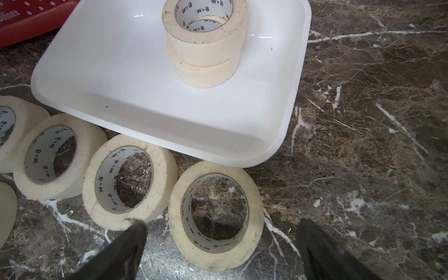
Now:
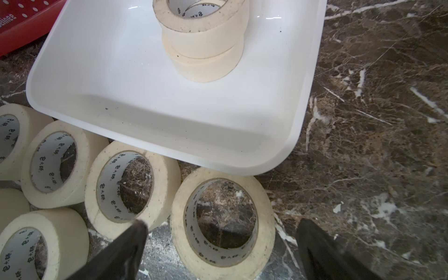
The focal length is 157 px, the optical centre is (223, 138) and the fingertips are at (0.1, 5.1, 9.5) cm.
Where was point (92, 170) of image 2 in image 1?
[91, 163]
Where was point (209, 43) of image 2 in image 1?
[211, 54]
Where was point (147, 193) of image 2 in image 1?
[143, 188]
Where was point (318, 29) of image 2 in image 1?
[302, 49]
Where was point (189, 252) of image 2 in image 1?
[185, 240]
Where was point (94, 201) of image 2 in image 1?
[92, 193]
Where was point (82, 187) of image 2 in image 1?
[80, 179]
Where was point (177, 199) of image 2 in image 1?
[175, 191]
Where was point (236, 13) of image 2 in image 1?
[236, 31]
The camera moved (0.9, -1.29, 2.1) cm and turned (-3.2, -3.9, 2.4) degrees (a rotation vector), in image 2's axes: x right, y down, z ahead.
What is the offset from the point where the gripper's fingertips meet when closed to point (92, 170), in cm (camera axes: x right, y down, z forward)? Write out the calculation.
Match in image 1: (91, 163)
Lens distortion: small
With the camera's turn undone = (91, 163) rotated by (3.2, 3.9, -2.4) degrees = (110, 158)
Parallax in x = 110 - 92 = 18 px
Pixels from centre = 110 - 223 = -113 px
Depth = (focal length · move right - pixels from centre · move ahead) / parallax = (157 · 0.9 - (-113) · 2.1) / 18 = (141.3 - (-237.3)) / 18 = 378.6 / 18 = 21.0 cm
Right of the camera ≈ -17.6 cm
Down from the camera ≈ 3.9 cm
From the fingertips = (right, down, depth) - fingertips = (-17.6, 3.9, 21.0) - (0.1, 5.1, 9.5) = (-17.7, -1.2, 11.5) cm
Would closing now pinch that exact spot? no
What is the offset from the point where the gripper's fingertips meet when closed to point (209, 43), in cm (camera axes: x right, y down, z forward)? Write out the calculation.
Match in image 1: (211, 54)
Lens distortion: small
With the camera's turn undone = (211, 54) rotated by (3.2, 3.9, -2.4) degrees = (218, 43)
Parallax in x = 218 - 209 = 9 px, too small to triangulate
Depth by eye ≈ 18.2 cm
Right of the camera ≈ -1.5 cm
Down from the camera ≈ -10.3 cm
From the fingertips = (right, down, depth) - fingertips = (-1.5, -10.3, 18.2) - (0.1, 5.1, 9.5) = (-1.6, -15.4, 8.7) cm
Would closing now pinch that exact spot? no
